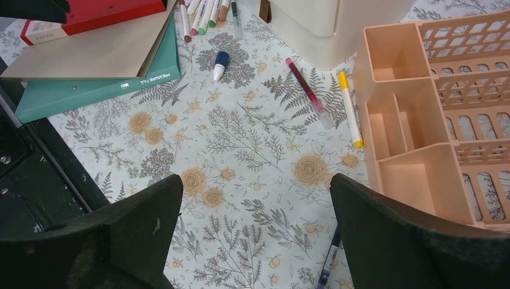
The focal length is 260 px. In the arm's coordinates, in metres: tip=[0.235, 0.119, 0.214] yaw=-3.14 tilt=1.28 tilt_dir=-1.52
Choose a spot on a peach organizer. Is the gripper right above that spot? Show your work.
Peach organizer: pixel (430, 74)
Where the gripper would land: (283, 223)
Gap right in the image ≈ 0.177 m
Gap up in the image ≈ 0.147 m
Image right, in the arm's axes = (cos(yaw), sin(yaw)) = (cos(-3.14), sin(-3.14)) = (-1.000, -0.002)
Image up, in the arm's axes = (-sin(yaw), cos(yaw)) = (0.002, -1.000)
Move = gap right · image right + gap up · image up = 0.177 · (-1.000, -0.002) + 0.147 · (0.002, -1.000) = (-0.177, -0.147) m
Target = tip + move = (0.235, 0.119) + (-0.177, -0.147) = (0.058, -0.028) m
Distance to move = √((-0.177)² + (-0.147)²) = 0.230 m
Lined up (within 0.02 m)? 0.230 ≥ 0.02, so no
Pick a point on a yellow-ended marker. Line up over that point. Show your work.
Yellow-ended marker: pixel (342, 77)
Where the gripper would land: (283, 223)
Gap right in the image ≈ 0.098 m
Gap up in the image ≈ 0.211 m
Image right, in the arm's axes = (cos(yaw), sin(yaw)) = (cos(-3.14), sin(-3.14)) = (-1.000, -0.002)
Image up, in the arm's axes = (-sin(yaw), cos(yaw)) = (0.002, -1.000)
Move = gap right · image right + gap up · image up = 0.098 · (-1.000, -0.002) + 0.211 · (0.002, -1.000) = (-0.098, -0.211) m
Target = tip + move = (0.235, 0.119) + (-0.098, -0.211) = (0.137, -0.092) m
Distance to move = √((-0.098)² + (-0.211)²) = 0.233 m
Lined up before moving (within 0.02 m)? 0.233 ≥ 0.02, so no
